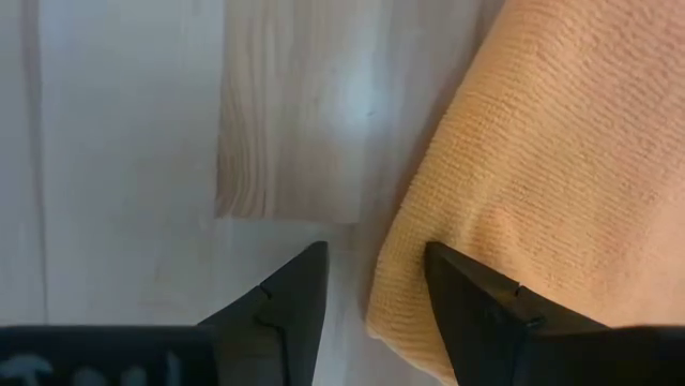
Aligning the fingers with the yellow towel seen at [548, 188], as seen in the wrist camera, takes a vertical move of 2.1 cm up.
The depth at the yellow towel is 10.6 cm.
Horizontally, the yellow towel is offset from the gripper to the right.
